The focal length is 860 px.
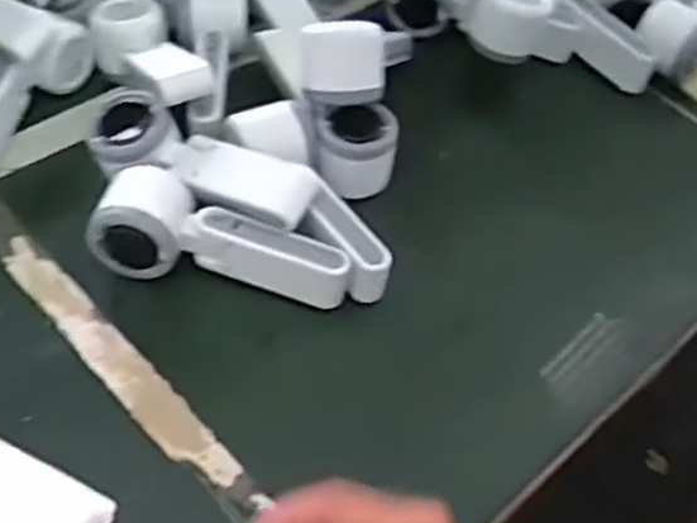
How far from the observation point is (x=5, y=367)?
0.52 metres

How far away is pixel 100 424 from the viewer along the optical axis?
50.7cm

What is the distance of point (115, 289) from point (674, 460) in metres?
1.07

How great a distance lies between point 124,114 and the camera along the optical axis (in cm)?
60.5

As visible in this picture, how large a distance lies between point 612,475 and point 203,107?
109.7 cm

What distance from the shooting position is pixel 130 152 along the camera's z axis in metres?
0.59

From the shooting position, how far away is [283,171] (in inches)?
22.65

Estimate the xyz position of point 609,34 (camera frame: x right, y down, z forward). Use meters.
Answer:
(0.229, -0.200, 0.766)

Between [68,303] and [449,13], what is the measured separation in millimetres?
423

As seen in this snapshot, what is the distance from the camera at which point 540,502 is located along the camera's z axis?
40.21 inches

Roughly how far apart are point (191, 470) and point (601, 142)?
0.46 m

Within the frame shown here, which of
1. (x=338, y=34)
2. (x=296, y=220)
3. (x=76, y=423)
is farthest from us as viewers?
(x=338, y=34)

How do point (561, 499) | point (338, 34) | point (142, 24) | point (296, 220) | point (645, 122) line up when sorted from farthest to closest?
point (561, 499) > point (645, 122) > point (142, 24) > point (338, 34) > point (296, 220)

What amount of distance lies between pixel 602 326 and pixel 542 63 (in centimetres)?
29.4

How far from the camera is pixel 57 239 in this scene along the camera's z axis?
1.965 ft

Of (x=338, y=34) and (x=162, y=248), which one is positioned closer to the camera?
(x=162, y=248)

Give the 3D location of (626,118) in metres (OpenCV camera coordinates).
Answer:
(0.242, -0.124, 0.756)

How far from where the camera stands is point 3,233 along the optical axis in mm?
587

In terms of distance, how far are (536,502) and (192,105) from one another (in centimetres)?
65.1

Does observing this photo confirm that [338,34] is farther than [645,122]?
No

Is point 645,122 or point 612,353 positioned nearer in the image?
point 612,353

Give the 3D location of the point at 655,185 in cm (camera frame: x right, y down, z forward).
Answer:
(25.5, -6.3, 72.5)

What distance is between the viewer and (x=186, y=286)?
0.58 meters
